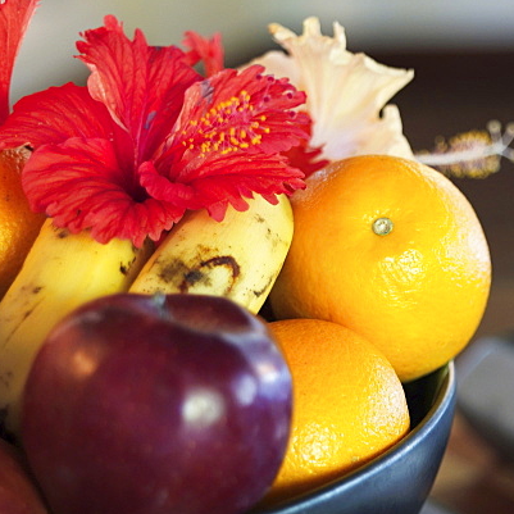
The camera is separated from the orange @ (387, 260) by 62.8 centimetres.
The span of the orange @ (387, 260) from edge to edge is 6.6 centimetres.
